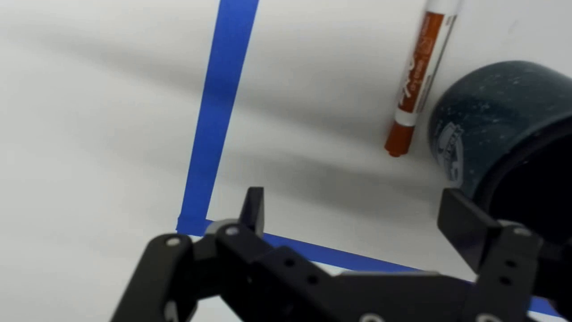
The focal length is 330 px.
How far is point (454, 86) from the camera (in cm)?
22.5
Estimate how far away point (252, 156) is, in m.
0.266
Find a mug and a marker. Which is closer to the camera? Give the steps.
Mug: at (501, 108), depth ≈ 18.1 cm
Marker: at (420, 76), depth ≈ 22.2 cm
Comparison: 18.1 < 22.2
Closer: mug
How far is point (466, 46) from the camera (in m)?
0.215
